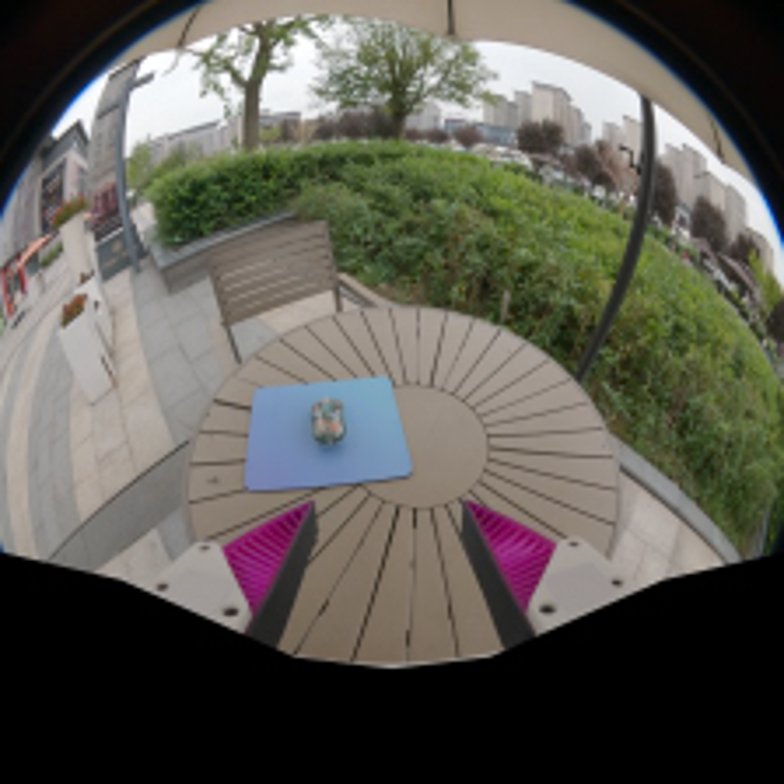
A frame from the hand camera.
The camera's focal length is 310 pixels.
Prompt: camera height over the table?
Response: About 16.5 inches

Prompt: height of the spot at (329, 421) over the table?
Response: About 1.6 inches

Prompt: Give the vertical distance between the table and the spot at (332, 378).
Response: About 0.0 inches

